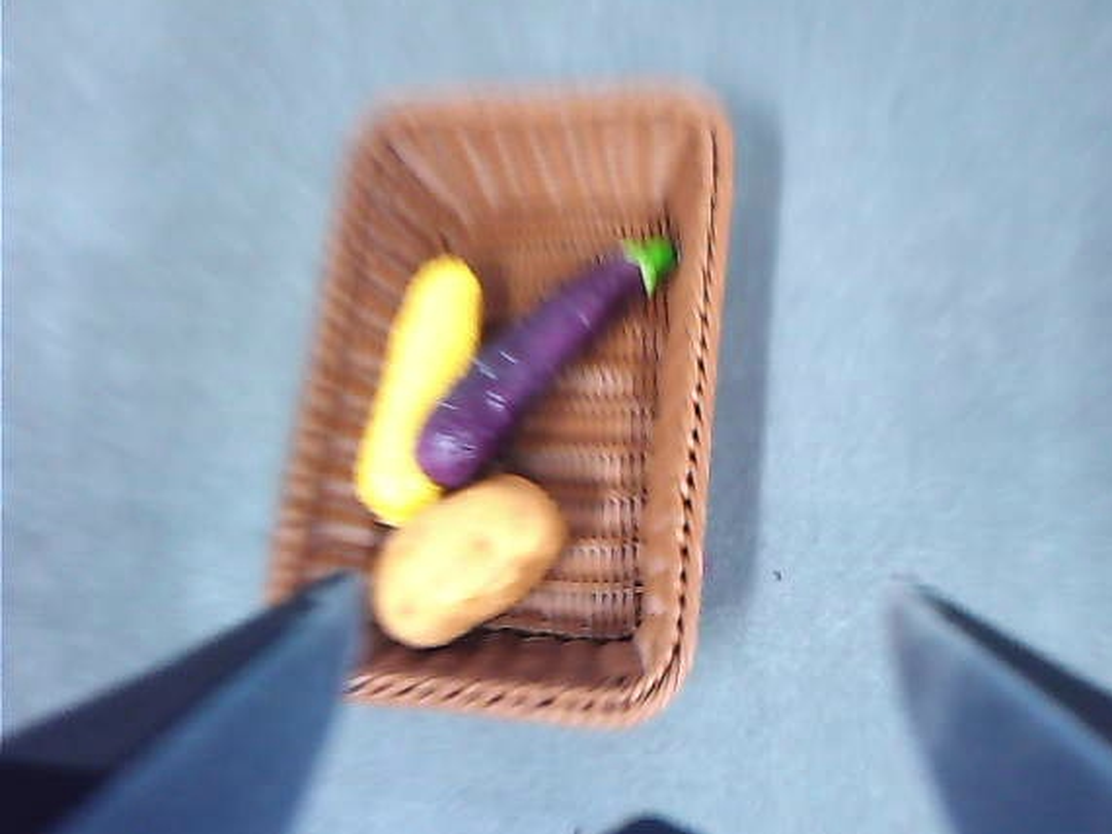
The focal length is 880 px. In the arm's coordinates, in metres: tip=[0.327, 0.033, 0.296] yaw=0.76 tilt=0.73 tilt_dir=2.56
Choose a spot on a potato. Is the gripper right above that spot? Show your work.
Potato: pixel (470, 562)
Spot straight below the gripper: (753, 685)
Error right in the picture: about -0.111 m
Error up in the picture: about 0.045 m
Picture right, in the arm's axes = (cos(yaw), sin(yaw)) = (cos(0.76), sin(0.76)) = (0.725, 0.689)
Picture up, in the arm's axes = (-sin(yaw), cos(yaw)) = (-0.689, 0.725)
Move = error right * picture right + error up * picture up = -0.111 * (0.725, 0.689) + 0.045 * (-0.689, 0.725) = (-0.111, -0.044) m
Target = tip + move = (0.327, 0.033) + (-0.111, -0.044) = (0.216, -0.011) m
Length of the move = sqrt((-0.111)^2 + (-0.044)^2) = 0.119 m
Lined up (within 0.02 m)? 0.119 >= 0.02, so no
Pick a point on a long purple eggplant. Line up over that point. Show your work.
Long purple eggplant: pixel (522, 367)
Spot straight below the gripper: (753, 685)
Error right in the picture: about -0.090 m
Error up in the picture: about 0.129 m
Picture right, in the arm's axes = (cos(yaw), sin(yaw)) = (cos(0.76), sin(0.76)) = (0.725, 0.689)
Picture up, in the arm's axes = (-sin(yaw), cos(yaw)) = (-0.689, 0.725)
Move = error right * picture right + error up * picture up = -0.090 * (0.725, 0.689) + 0.129 * (-0.689, 0.725) = (-0.154, 0.032) m
Target = tip + move = (0.327, 0.033) + (-0.154, 0.032) = (0.173, 0.065) m
Length of the move = sqrt((-0.154)^2 + 0.032^2) = 0.157 m
Lined up before moving (within 0.02 m)? 0.157 >= 0.02, so no
